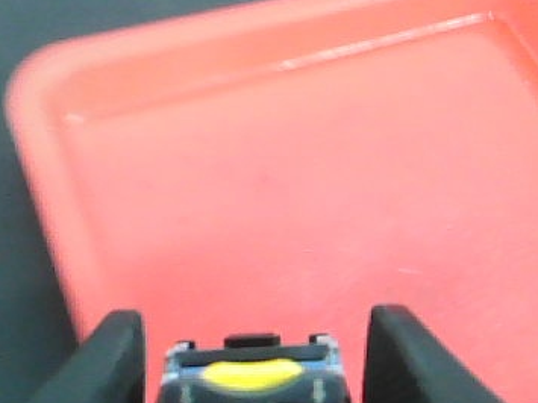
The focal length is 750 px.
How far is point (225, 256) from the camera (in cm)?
36.8
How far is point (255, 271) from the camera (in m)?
0.367
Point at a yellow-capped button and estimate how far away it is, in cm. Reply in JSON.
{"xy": [228, 374], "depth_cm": 10.9}
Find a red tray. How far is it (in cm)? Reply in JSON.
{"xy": [431, 140], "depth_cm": 43.1}
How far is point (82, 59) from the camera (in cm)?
38.3
